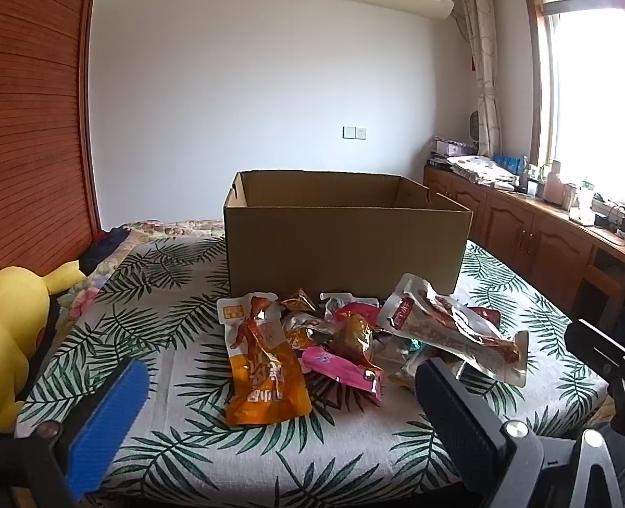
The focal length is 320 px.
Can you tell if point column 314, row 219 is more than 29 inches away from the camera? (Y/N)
N

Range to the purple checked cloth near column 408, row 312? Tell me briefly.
There isn't a purple checked cloth in this view.

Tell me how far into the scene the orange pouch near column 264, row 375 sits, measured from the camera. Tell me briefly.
Roughly 10 inches.

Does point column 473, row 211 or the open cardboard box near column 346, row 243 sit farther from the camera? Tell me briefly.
That's point column 473, row 211.

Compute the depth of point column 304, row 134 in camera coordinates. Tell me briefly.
About 82 inches.

